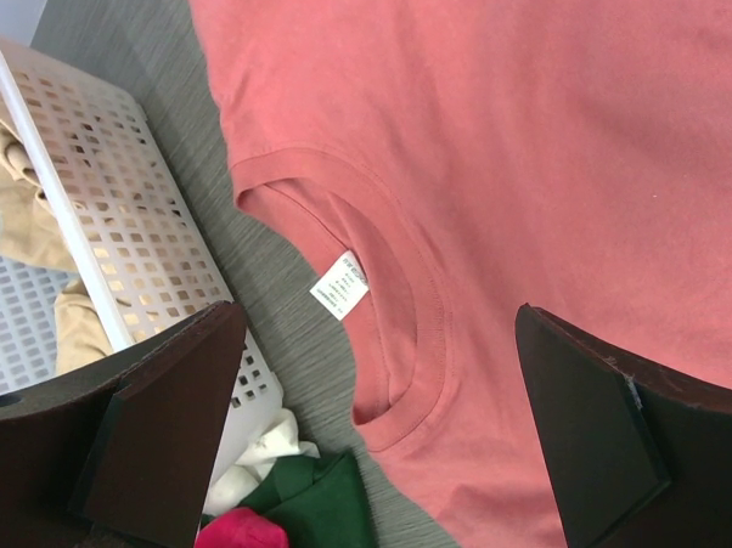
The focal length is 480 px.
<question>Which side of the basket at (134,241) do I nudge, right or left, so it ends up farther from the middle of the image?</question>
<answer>Right.</answer>
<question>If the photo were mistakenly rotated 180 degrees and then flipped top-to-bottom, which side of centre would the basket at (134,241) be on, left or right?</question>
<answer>Right.</answer>
